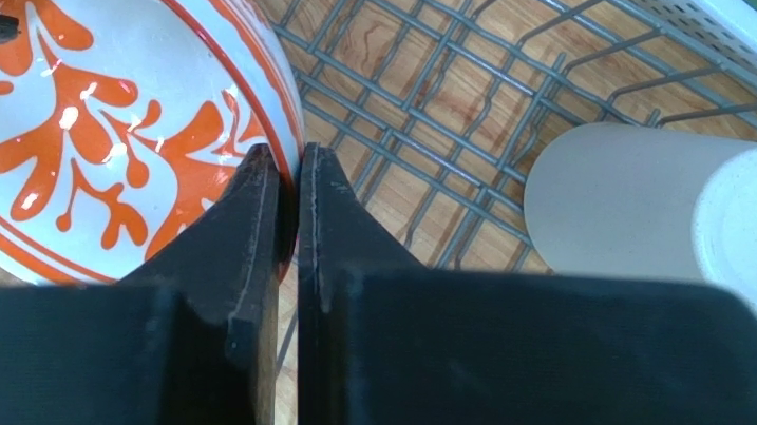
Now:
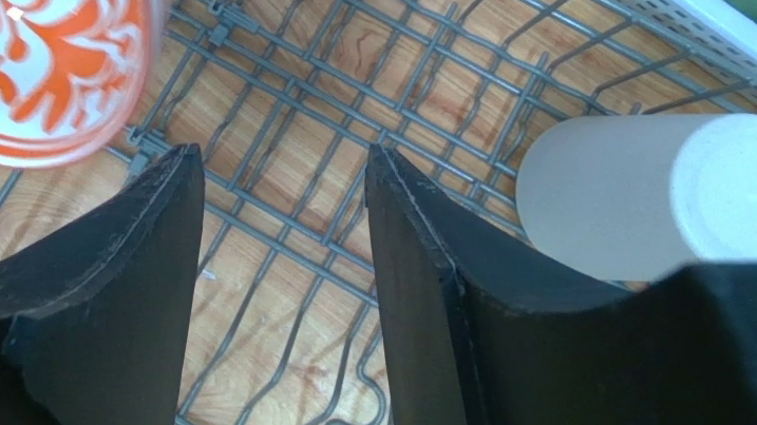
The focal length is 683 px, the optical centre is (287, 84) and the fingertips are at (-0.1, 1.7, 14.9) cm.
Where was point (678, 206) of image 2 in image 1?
[701, 242]
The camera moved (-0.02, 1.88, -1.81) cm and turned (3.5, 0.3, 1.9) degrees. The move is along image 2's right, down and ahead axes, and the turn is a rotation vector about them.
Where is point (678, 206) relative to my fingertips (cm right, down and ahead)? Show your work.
In image 1: (701, 242)
Lens distortion: small
With the camera's turn undone = (701, 242) rotated by (-3.5, -0.3, -1.9) degrees = (708, 272)
Shift in y = 272 - 206 = 66 px
Pixels from centre = 272 - 84 = 188 px
Depth = (focal length × move down - pixels from centre × move ahead) / shift = (683 × 1.88 - 188 × (-1.81)) / 66 = (1284.04 - (-340.28)) / 66 = 1624.32 / 66 = 24.6 cm
Right of the camera ≈ 14.3 cm
Down from the camera ≈ 4.4 cm
Offset = (right, down, depth) - fingertips = (14.3, 4.4, 24.6) - (-0.1, 1.7, 14.9) = (14.4, 2.7, 9.7) cm
Between the fingers? no
